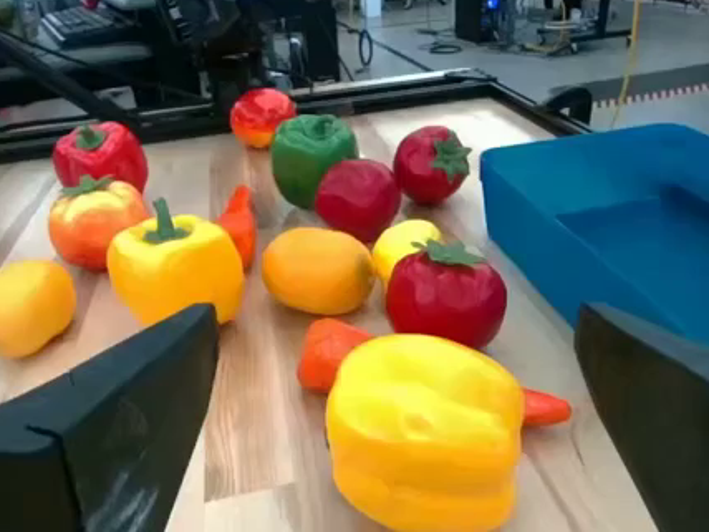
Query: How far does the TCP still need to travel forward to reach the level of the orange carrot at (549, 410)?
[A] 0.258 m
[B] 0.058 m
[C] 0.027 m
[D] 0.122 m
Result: [D]
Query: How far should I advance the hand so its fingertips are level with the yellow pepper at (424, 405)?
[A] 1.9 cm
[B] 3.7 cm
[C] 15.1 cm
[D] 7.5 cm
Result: [D]
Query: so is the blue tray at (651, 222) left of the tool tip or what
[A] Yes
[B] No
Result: [B]
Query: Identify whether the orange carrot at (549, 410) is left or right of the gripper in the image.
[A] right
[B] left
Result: [A]
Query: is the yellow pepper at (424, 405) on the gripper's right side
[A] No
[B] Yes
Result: [B]
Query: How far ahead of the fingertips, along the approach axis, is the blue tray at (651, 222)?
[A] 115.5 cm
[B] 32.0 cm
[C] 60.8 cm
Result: [B]
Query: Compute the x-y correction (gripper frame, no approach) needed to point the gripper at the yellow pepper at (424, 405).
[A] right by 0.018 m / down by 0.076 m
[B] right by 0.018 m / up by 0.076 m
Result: [A]
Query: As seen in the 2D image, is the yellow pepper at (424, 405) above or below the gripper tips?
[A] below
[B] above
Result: [A]
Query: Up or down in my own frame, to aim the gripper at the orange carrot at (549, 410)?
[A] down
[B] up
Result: [A]
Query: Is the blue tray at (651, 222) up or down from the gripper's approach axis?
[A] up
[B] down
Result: [B]
